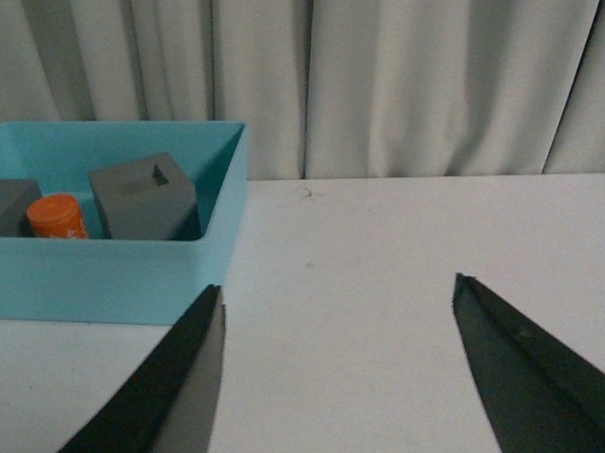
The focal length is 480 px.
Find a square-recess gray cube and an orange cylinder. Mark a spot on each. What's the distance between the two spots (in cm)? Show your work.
Square-recess gray cube: at (145, 196), depth ~ 47.6 cm
Orange cylinder: at (56, 216), depth ~ 45.5 cm
Offset across the image ~ 8.2 cm
Depth offset = 47.6 - 45.5 = 2.1 cm
Total distance = sqrt(offset across the image**2 + depth offset**2) = sqrt(8.2**2 + 2.1**2) = 8.5 cm
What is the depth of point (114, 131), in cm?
58.9
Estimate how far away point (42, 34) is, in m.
0.56
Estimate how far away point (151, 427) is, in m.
0.06
